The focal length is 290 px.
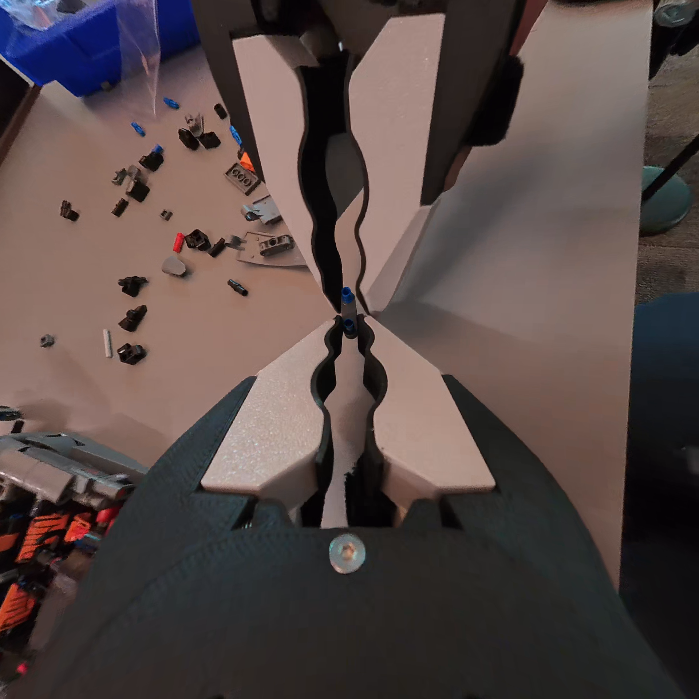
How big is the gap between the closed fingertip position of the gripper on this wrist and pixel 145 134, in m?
0.29

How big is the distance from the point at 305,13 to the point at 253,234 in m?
0.14

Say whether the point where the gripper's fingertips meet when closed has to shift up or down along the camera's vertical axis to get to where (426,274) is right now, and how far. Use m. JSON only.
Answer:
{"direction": "up", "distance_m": 0.030}

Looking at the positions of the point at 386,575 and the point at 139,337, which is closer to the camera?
the point at 386,575

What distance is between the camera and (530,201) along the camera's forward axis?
0.17 meters

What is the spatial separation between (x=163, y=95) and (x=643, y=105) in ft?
1.25

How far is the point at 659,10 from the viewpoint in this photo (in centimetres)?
21.1

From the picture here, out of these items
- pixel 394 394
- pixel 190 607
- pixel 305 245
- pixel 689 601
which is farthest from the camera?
pixel 689 601

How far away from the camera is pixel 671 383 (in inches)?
12.09

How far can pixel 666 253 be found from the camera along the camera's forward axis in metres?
0.89

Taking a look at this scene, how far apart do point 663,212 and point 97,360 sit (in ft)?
4.49

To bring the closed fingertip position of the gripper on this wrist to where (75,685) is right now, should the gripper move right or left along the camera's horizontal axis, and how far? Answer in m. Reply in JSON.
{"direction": "left", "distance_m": 0.035}

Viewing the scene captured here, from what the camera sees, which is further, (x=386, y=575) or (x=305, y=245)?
(x=305, y=245)

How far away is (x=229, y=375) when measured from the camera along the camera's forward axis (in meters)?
0.19

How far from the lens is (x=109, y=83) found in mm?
304

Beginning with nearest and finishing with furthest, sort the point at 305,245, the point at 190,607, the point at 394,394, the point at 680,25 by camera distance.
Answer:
the point at 190,607 < the point at 394,394 < the point at 305,245 < the point at 680,25

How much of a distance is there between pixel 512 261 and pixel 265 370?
15.0 cm

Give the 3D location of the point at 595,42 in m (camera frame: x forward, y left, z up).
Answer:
(0.186, -0.156, 0.195)

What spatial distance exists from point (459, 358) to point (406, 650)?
0.450ft

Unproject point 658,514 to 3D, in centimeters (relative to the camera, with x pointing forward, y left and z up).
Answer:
(31.9, -33.6, -17.9)

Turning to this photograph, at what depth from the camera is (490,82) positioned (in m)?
0.07

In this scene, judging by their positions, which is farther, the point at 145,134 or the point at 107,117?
the point at 107,117

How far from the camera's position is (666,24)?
20.8cm

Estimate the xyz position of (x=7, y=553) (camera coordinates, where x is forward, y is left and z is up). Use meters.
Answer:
(0.156, 0.182, -0.109)

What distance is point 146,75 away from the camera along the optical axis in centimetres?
26.3

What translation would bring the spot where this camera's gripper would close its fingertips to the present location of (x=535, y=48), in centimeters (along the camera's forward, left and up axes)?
(4.4, -12.4, 18.5)

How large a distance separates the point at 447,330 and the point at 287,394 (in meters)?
0.11
